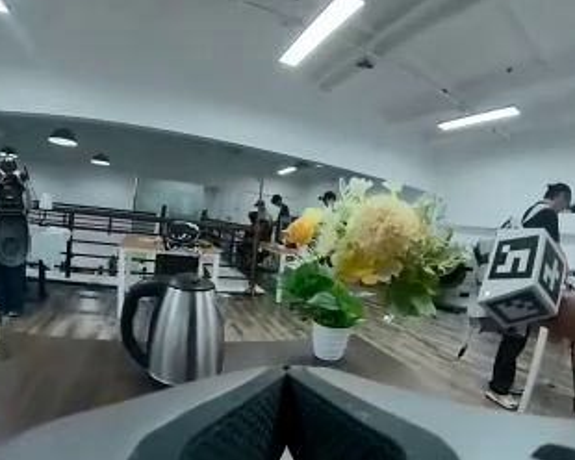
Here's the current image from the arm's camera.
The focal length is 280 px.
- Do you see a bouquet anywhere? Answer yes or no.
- Yes
